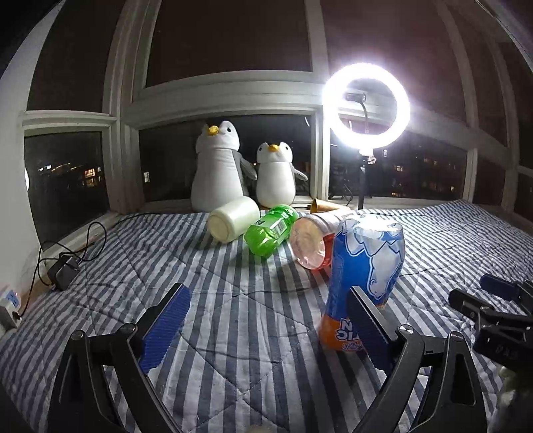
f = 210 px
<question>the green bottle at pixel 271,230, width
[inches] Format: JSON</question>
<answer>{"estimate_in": 2.3}</answer>
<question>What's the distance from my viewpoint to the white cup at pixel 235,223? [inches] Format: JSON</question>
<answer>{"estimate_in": 15.4}</answer>
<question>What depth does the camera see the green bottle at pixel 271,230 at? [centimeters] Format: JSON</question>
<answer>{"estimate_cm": 33.6}</answer>
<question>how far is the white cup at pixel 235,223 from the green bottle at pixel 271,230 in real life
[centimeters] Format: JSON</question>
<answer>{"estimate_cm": 8.9}</answer>
